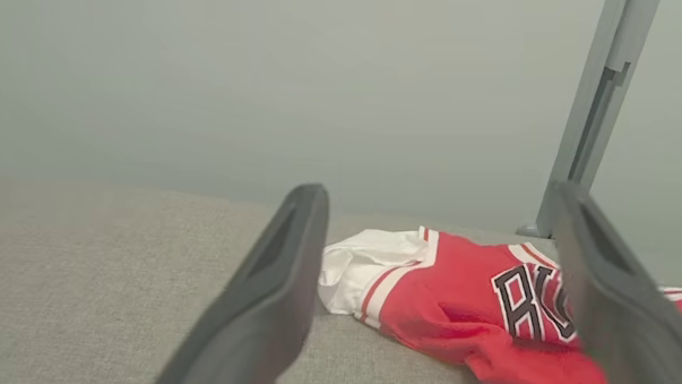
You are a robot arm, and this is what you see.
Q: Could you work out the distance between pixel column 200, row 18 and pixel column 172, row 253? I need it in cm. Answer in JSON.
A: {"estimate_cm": 36.9}
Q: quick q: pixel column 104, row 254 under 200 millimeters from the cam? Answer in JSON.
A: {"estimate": false}
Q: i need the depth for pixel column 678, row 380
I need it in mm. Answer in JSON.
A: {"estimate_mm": 61}
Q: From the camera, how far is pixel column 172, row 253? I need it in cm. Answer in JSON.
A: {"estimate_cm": 39.5}
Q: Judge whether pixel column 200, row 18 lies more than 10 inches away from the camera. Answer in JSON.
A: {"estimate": true}
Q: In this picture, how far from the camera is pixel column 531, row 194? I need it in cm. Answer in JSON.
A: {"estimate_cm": 76.2}
